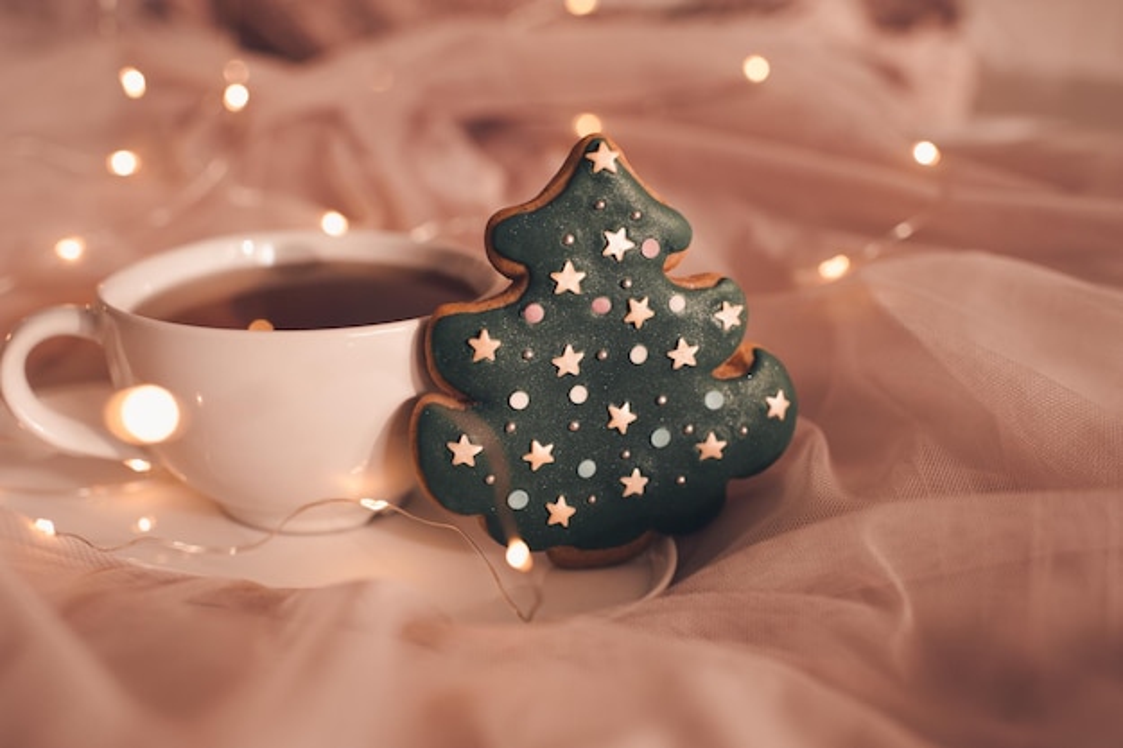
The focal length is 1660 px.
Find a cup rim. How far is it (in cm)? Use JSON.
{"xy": [284, 252], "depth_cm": 43.5}
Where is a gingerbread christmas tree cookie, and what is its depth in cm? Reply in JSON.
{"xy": [596, 375], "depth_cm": 37.3}
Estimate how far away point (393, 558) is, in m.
0.387
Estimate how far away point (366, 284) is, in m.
0.420
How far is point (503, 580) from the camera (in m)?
0.379
